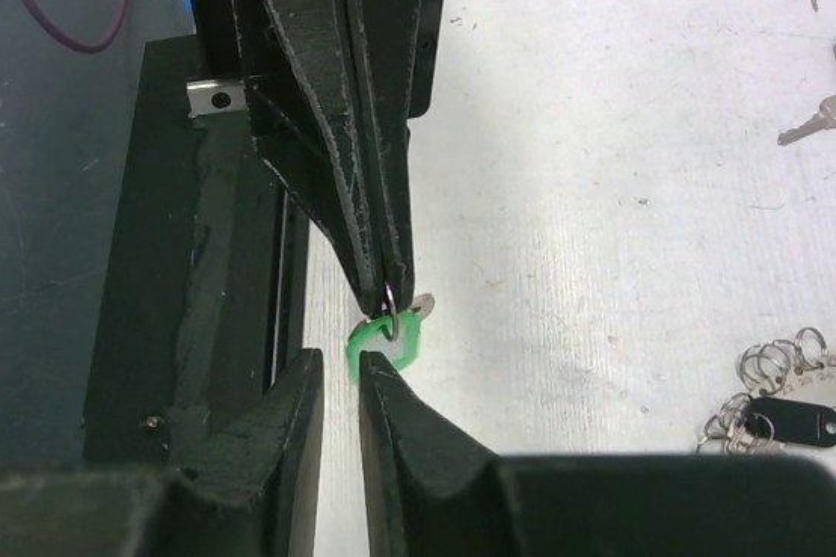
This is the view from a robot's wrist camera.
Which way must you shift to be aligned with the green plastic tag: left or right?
right
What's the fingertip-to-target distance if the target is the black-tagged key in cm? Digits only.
29.5
